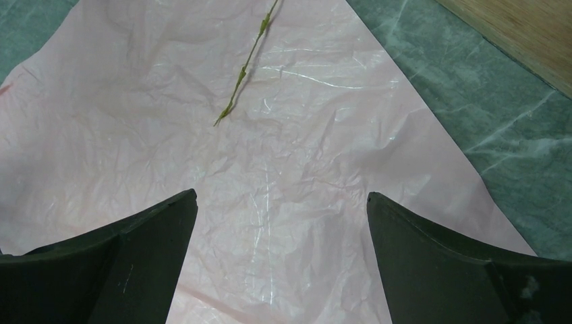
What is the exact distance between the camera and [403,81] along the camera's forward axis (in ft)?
0.795

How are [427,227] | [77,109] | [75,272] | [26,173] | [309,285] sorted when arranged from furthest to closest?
[26,173]
[77,109]
[309,285]
[427,227]
[75,272]

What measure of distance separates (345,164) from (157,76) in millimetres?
239

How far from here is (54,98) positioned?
0.397 m

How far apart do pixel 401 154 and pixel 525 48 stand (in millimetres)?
117

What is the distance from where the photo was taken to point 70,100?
38.7 cm

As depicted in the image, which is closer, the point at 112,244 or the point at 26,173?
the point at 112,244

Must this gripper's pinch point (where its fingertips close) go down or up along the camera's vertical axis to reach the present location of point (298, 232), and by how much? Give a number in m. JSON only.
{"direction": "down", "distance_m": 0.051}

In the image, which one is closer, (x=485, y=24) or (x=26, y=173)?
(x=485, y=24)

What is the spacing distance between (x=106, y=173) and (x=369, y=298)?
1.110 feet

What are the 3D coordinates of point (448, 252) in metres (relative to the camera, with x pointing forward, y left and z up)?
(0.073, -0.039, -0.023)

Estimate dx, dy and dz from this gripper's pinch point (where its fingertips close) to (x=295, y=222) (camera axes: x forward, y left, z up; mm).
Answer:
(133, -10, -41)

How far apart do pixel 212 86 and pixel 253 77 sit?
48 mm

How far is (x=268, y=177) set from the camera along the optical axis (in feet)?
0.960

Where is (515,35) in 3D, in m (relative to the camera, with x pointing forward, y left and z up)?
(0.217, -0.168, 0.094)

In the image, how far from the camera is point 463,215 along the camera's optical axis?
23.4 cm

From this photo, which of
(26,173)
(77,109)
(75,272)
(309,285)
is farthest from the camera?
(26,173)

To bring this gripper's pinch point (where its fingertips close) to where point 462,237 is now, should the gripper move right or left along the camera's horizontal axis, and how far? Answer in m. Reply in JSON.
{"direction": "right", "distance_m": 0.057}

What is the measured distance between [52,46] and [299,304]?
1.524 ft

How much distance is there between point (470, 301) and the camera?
6.3cm

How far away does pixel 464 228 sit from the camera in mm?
234

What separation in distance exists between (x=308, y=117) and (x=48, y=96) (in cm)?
37.8

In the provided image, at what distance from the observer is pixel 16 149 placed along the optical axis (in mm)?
418

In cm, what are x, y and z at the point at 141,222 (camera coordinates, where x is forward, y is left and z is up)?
(9.8, 5.0, -2.1)

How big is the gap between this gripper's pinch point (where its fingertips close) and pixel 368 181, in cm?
13.1

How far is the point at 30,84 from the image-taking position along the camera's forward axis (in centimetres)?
41.4

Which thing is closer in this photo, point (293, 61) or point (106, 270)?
point (106, 270)
